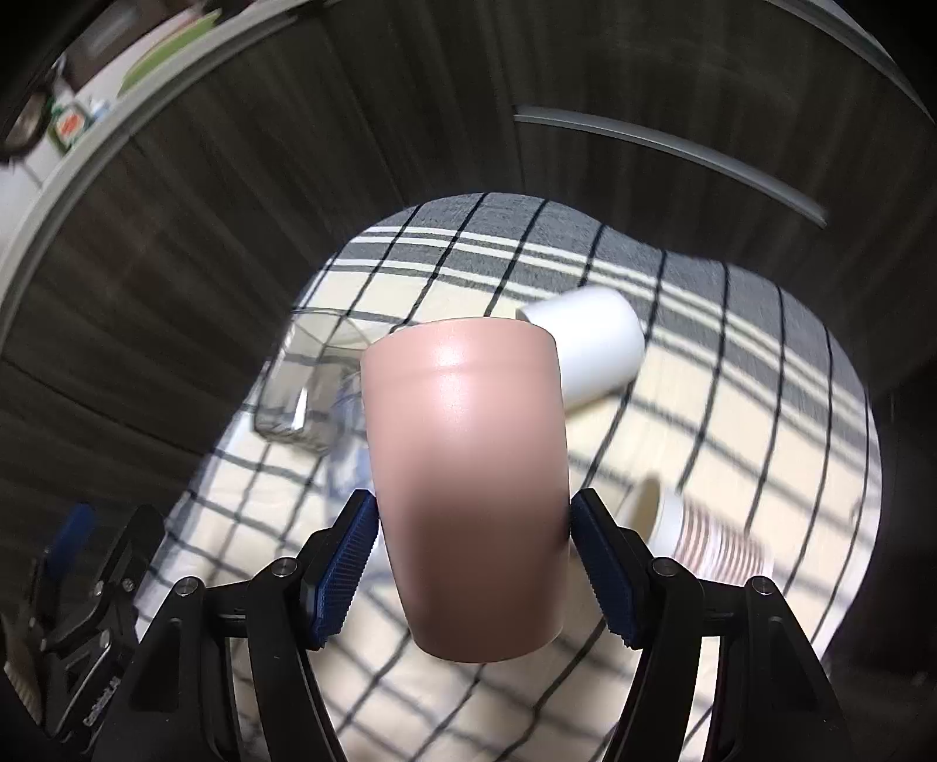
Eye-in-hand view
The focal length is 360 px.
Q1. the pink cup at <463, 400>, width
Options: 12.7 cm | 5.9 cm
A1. 5.9 cm

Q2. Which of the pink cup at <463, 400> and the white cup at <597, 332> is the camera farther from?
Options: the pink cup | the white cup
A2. the white cup

